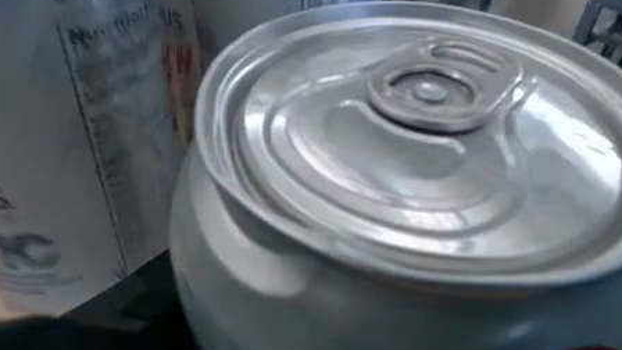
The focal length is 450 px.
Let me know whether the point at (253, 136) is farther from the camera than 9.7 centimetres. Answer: no
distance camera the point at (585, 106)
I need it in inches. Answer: 2.9 inches
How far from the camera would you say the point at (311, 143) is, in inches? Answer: 2.6 inches
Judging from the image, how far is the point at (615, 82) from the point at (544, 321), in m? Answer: 0.046 metres
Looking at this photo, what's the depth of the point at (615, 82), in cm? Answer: 7.2 centimetres
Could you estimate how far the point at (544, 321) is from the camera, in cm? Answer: 4.9 centimetres
